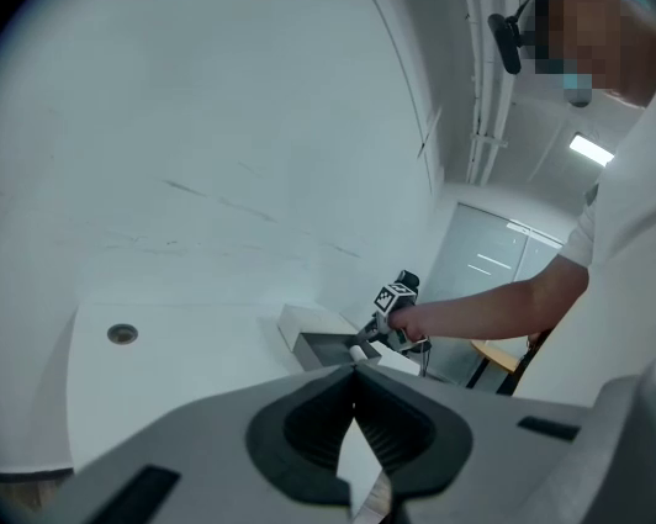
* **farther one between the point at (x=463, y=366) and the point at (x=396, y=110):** point at (x=463, y=366)
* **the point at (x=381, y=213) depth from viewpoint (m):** 1.18
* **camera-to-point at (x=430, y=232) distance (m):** 2.39
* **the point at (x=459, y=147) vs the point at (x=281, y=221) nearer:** point at (x=281, y=221)
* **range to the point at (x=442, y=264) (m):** 2.31
